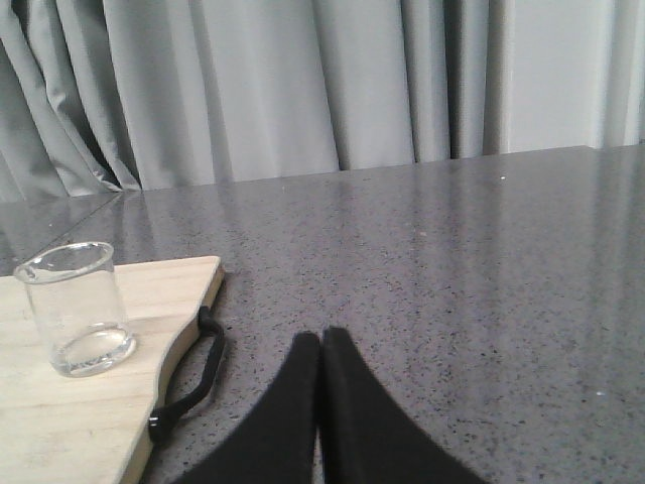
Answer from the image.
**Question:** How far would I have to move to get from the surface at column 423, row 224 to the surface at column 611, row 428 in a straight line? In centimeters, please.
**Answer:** That's roughly 28.2 cm.

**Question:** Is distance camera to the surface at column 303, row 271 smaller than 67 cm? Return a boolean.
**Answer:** true

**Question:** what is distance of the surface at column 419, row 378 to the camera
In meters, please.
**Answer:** Its depth is about 0.268 m.

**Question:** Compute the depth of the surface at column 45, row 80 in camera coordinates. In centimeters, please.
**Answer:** The depth is 66.0 cm.

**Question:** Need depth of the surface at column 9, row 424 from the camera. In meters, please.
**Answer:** Its depth is about 0.239 m.

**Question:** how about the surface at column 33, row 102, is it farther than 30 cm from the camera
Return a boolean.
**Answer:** true

